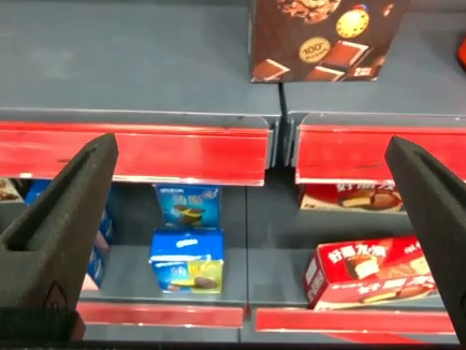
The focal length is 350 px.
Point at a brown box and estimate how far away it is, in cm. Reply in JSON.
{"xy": [330, 8], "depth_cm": 20.5}
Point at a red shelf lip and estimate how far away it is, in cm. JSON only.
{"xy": [189, 155], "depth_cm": 23.5}
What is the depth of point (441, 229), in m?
0.092
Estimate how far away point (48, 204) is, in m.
0.088
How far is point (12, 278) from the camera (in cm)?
6.8
